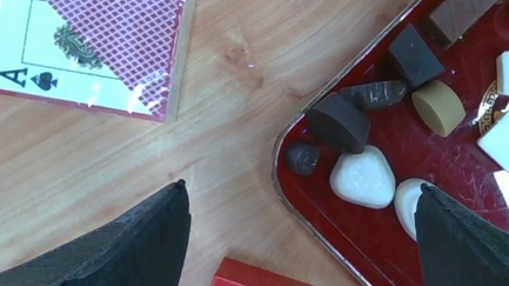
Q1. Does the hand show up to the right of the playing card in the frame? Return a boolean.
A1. True

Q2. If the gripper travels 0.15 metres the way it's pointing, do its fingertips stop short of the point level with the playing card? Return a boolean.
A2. False

